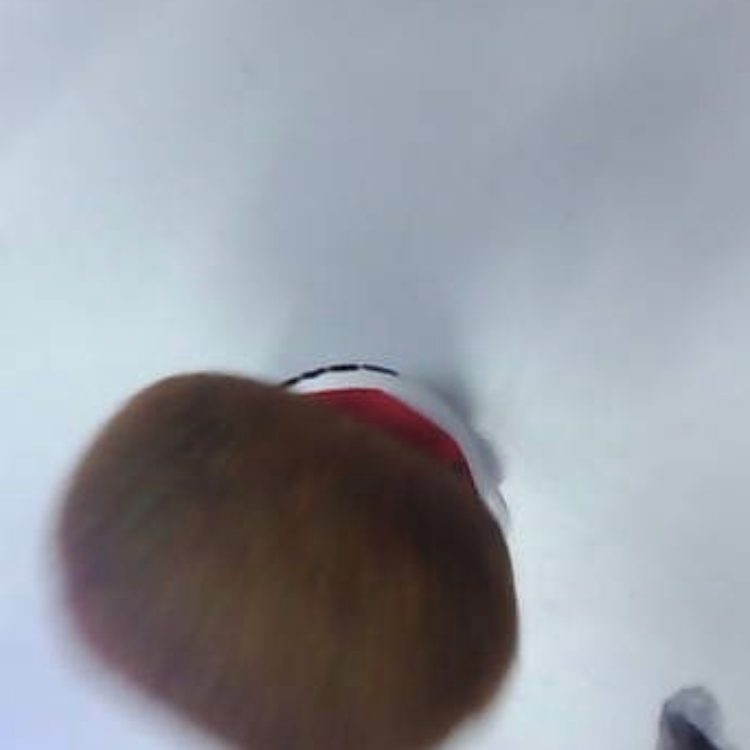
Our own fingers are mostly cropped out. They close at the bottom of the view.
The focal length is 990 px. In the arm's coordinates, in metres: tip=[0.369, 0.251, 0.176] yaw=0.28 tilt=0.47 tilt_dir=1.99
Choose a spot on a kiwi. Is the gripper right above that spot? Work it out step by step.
Kiwi: at (286, 577)
Where the gripper would land: (315, 595)
Gap right in the image ≈ -0.004 m
Gap up in the image ≈ 0.002 m
Image right, in the arm's axes = (cos(yaw), sin(yaw)) = (cos(0.28), sin(0.28)) = (0.961, 0.276)
Image up, in the arm's axes = (-sin(yaw), cos(yaw)) = (-0.276, 0.961)
Move = gap right * image right + gap up * image up = -0.004 * (0.961, 0.276) + 0.002 * (-0.276, 0.961) = (-0.004, 0.001) m
New position = tip + move = (0.369, 0.251) + (-0.004, 0.001) = (0.365, 0.252) m
Distance to move = sqrt((-0.004)^2 + 0.001^2) = 0.004 m
Lined up (within 0.02 m)? 0.004 < 0.02, so yes
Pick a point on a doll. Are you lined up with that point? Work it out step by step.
Doll: at (404, 413)
Where the gripper would land: (315, 595)
Gap right in the image ≈ 0.009 m
Gap up in the image ≈ 0.013 m
Image right, in the arm's axes = (cos(yaw), sin(yaw)) = (cos(0.28), sin(0.28)) = (0.961, 0.276)
Image up, in the arm's axes = (-sin(yaw), cos(yaw)) = (-0.276, 0.961)
Move = gap right * image right + gap up * image up = 0.009 * (0.961, 0.276) + 0.013 * (-0.276, 0.961) = (0.005, 0.015) m
New position = tip + move = (0.369, 0.251) + (0.005, 0.015) = (0.374, 0.266) m
Distance to move = sqrt(0.005^2 + 0.015^2) = 0.016 m
Lined up (within 0.02 m)? 0.016 < 0.02, so yes
